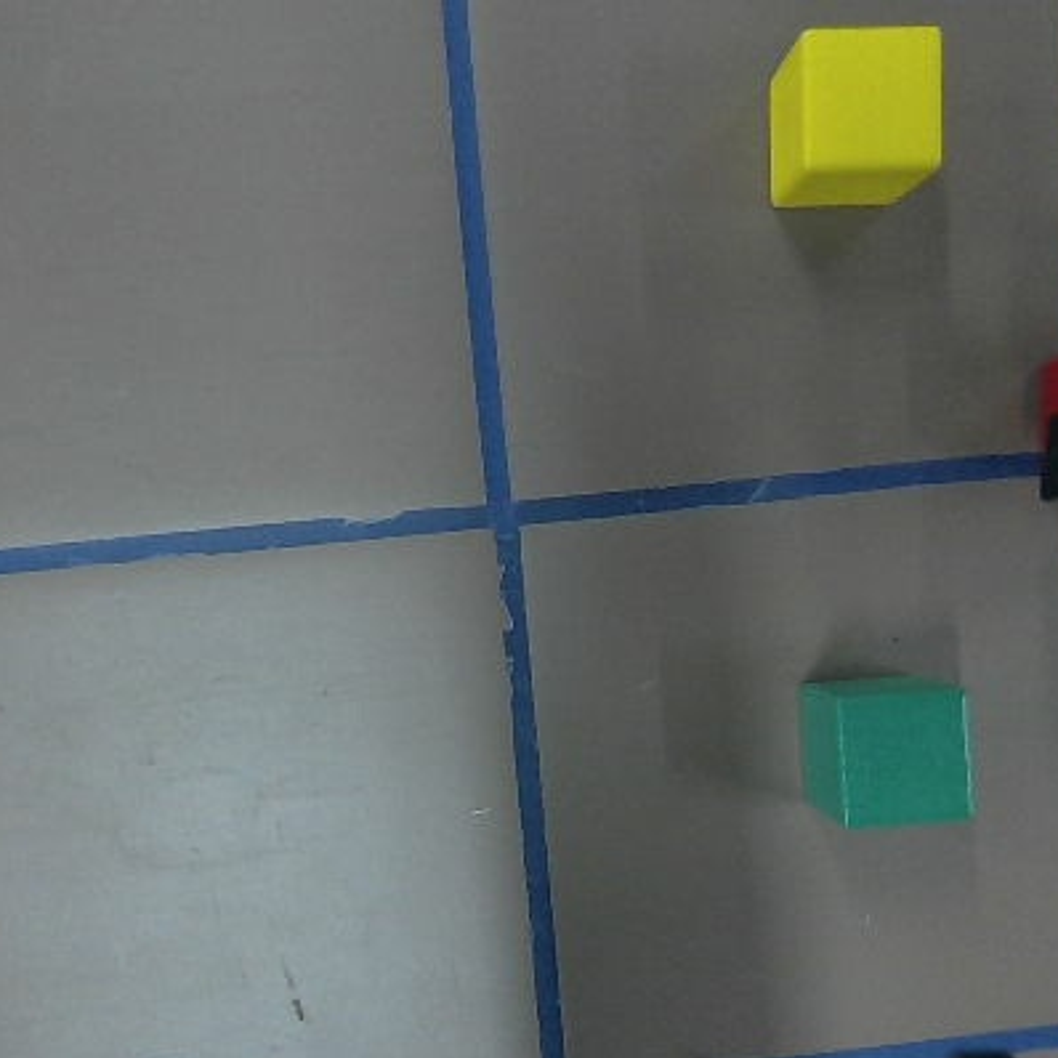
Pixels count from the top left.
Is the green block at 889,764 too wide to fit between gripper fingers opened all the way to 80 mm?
No
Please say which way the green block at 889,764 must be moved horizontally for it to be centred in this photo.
Left
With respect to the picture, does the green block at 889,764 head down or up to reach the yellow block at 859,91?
Up
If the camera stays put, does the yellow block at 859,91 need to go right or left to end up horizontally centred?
Left
